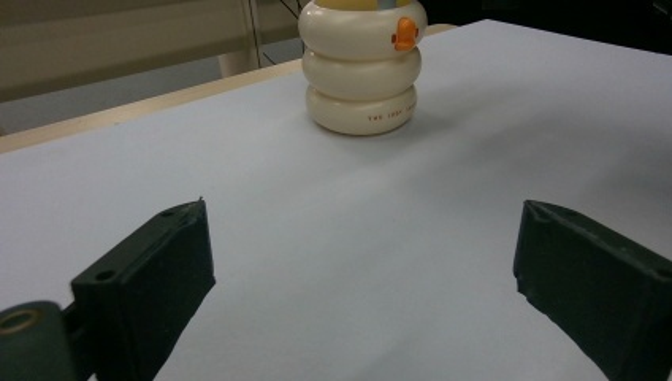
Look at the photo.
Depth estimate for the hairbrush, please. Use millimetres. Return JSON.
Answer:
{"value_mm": null}
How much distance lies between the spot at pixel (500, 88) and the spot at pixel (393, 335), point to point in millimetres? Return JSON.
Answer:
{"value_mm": 330}
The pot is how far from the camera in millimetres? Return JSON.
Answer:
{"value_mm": 266}
